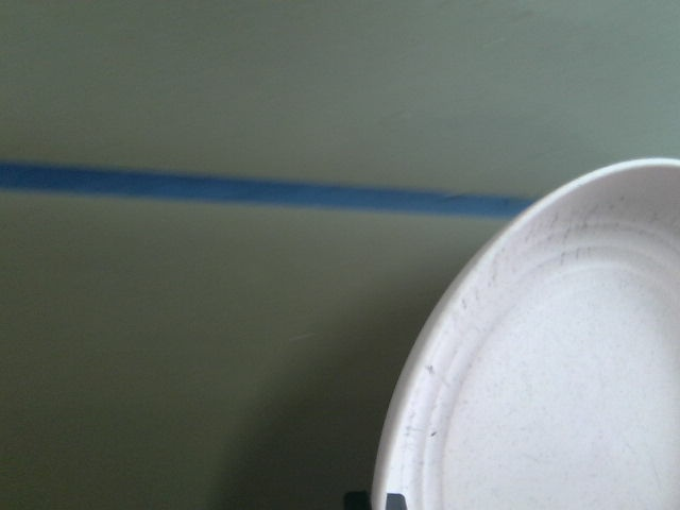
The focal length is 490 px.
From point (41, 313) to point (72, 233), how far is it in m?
0.031

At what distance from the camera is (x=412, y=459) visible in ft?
0.540

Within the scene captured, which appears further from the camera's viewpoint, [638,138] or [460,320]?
[638,138]

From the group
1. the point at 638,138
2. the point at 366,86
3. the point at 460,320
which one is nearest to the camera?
the point at 460,320

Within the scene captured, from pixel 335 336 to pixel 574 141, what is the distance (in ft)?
0.431

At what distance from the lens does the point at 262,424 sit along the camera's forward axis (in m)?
0.188

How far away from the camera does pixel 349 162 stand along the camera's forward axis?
193mm

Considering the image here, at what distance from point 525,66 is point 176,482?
214 millimetres

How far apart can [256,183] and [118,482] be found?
12.1 centimetres

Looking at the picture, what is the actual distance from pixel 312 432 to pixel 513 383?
3.07 inches

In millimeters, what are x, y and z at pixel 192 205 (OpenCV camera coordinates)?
(-55, -19, 183)

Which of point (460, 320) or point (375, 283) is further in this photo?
point (375, 283)

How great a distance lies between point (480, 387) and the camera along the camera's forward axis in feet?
0.577

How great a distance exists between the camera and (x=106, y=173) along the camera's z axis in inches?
6.98

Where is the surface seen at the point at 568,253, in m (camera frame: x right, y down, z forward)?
(0.087, -0.002, 0.188)

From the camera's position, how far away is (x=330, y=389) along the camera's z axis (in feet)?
0.633

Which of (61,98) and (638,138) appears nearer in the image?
(61,98)

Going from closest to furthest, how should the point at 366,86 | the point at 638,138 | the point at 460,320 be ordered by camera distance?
the point at 460,320
the point at 366,86
the point at 638,138

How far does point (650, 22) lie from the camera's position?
0.705ft

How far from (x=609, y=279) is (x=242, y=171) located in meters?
0.152

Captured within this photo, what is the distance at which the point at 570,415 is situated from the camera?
190 millimetres

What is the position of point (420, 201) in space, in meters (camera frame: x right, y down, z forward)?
(0.032, -0.023, 0.199)

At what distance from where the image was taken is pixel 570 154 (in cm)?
21.2
